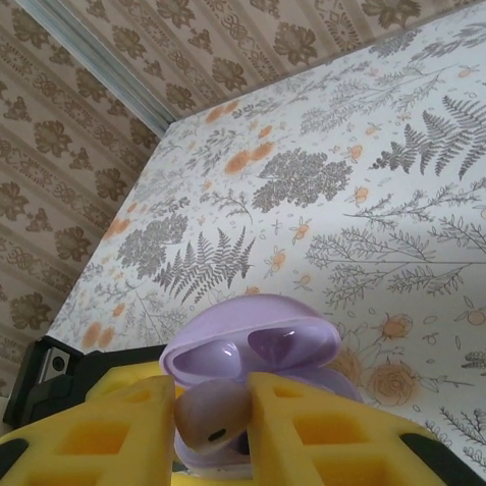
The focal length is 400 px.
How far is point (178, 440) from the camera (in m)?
0.098
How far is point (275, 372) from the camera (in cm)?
10.4
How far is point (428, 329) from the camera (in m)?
0.253
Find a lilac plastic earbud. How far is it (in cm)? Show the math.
Location: (207, 413)
Edge pixels: (208, 381), (220, 445)
Apparent span = √((220 - 208)² + (445 - 381)²) = 65 px
Actual span ≈ 1.3 cm
Depth = focal length · actual span / apparent span = 400 · 1.3 / 65 = 8.0 cm
